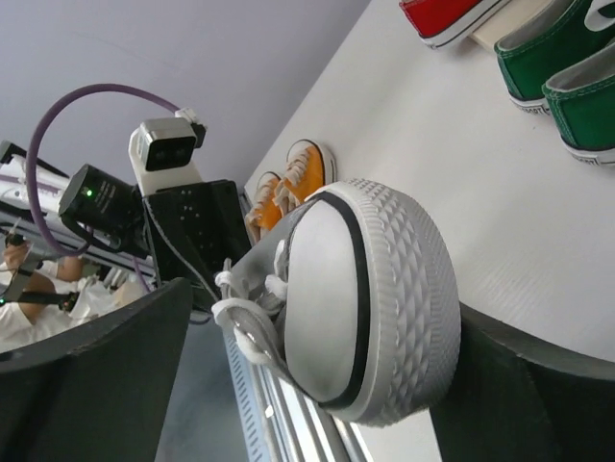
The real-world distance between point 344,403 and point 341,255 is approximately 1.5 inches.
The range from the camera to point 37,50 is 26.7 inches.
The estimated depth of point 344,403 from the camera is 3.9 inches.
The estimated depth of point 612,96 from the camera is 9.2 inches.
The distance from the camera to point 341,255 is 3.9 inches.
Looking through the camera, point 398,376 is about 3.6 inches away.
